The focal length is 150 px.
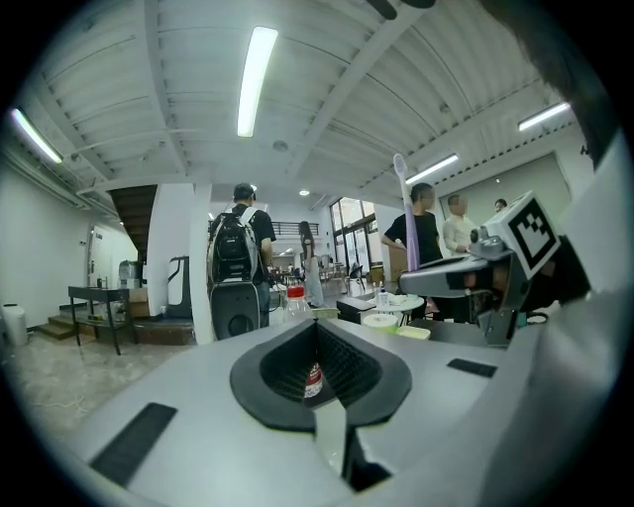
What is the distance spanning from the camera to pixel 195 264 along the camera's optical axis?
5.895ft

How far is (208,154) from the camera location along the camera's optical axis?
1.839 m

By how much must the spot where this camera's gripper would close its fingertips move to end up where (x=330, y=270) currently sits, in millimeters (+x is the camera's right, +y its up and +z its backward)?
(560, -742, -5226)

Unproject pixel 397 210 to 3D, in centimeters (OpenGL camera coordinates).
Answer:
(284.3, 132.2, -463.9)

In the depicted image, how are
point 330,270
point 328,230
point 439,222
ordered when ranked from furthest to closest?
point 328,230
point 330,270
point 439,222

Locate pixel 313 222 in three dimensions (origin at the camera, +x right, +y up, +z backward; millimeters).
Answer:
(-46, 1068, -5888)

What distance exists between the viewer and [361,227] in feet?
19.610

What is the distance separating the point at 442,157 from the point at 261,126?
132.99 inches

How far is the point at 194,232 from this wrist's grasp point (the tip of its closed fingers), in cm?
252.0

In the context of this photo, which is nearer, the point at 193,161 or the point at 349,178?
the point at 193,161

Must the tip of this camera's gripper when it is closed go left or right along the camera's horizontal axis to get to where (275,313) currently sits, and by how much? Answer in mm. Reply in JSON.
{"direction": "left", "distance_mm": 573}

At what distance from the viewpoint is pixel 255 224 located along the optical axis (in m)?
1.059

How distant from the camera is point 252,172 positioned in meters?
2.431

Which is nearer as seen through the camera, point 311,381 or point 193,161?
point 311,381

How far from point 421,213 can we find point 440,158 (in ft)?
7.893

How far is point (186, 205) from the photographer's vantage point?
2.181m

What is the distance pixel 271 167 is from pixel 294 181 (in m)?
0.515

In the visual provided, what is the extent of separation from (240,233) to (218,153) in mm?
1987

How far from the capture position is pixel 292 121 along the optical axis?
5.157ft

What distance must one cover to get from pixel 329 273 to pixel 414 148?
4.447 m

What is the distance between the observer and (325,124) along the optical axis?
1474 millimetres

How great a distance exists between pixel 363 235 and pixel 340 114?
16.020 feet

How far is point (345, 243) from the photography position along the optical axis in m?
5.945

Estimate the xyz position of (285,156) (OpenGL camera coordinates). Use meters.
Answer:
(-0.485, 1.552, -2.256)

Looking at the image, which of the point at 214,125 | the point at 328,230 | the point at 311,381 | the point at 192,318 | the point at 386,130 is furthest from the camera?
the point at 328,230

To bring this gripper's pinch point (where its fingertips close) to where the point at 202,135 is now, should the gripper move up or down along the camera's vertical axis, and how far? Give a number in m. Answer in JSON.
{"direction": "up", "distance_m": 1.617}

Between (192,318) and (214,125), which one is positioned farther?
(192,318)
